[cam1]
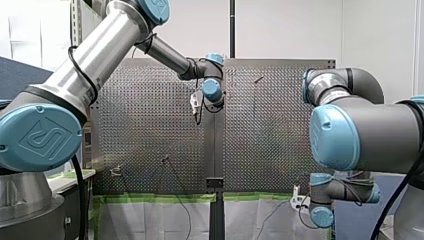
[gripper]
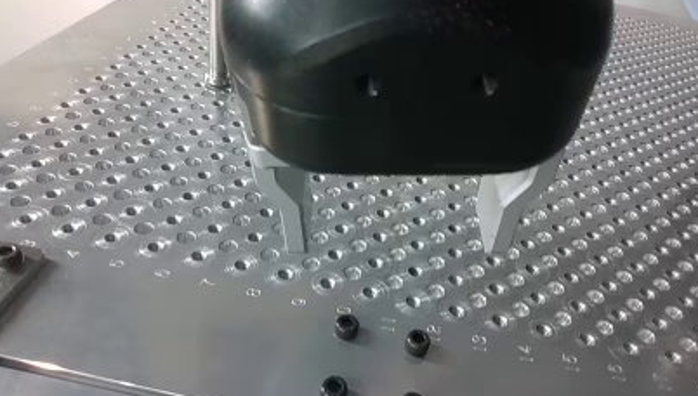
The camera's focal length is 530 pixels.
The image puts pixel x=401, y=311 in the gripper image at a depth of 0.233 meters.
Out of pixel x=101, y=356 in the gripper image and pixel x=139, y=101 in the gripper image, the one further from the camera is pixel x=139, y=101 in the gripper image.
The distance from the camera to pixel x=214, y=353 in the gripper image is 0.202 meters.
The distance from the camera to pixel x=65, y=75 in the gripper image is 0.355 meters.
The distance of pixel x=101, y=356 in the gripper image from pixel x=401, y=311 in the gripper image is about 0.121 meters.
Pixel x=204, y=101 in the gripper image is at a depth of 0.355 meters.
